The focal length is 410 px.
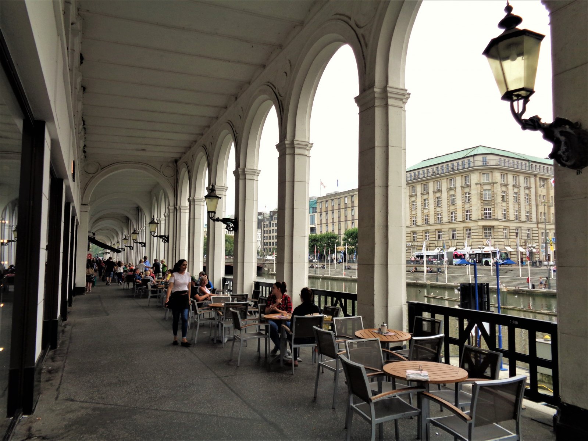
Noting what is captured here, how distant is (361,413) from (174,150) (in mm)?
15539

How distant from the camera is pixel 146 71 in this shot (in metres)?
9.59

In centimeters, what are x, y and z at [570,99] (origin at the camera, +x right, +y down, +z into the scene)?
(221, -97, 329)

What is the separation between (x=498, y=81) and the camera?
3.07m

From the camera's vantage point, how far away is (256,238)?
36.8 ft

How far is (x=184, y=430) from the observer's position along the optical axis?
353 cm

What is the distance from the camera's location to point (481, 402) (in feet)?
8.55

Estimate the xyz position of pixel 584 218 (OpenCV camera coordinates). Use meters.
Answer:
(2.26, -0.01, 3.20)

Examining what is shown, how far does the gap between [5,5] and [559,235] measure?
13.2 feet

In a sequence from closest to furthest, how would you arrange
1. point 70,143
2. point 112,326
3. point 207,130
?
1. point 70,143
2. point 112,326
3. point 207,130

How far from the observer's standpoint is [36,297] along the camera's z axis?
388cm

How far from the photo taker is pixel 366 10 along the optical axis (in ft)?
20.1

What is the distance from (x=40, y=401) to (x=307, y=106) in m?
6.75

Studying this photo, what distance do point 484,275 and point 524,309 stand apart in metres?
16.8

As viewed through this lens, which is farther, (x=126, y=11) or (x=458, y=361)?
(x=126, y=11)

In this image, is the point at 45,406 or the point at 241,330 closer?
the point at 45,406

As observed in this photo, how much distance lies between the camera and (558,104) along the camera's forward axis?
3.36m

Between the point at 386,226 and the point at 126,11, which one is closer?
the point at 386,226

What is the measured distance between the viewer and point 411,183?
210 ft

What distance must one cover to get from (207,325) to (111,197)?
1917cm

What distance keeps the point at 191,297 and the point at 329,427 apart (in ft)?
18.2

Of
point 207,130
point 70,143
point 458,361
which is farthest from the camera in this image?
point 207,130

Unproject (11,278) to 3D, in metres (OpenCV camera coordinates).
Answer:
(-2.19, 0.45, 3.20)
